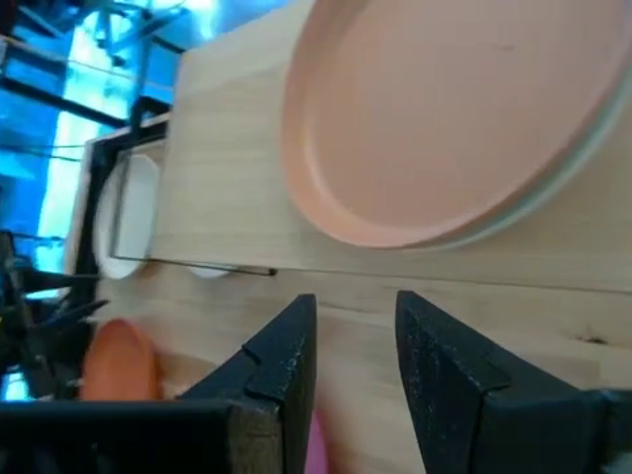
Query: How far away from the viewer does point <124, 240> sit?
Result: Roughly 73.1 cm
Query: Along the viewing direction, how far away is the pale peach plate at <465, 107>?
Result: Roughly 21.3 cm
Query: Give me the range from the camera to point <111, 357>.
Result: Roughly 67.9 cm
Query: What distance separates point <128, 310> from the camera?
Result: Roughly 68.4 cm
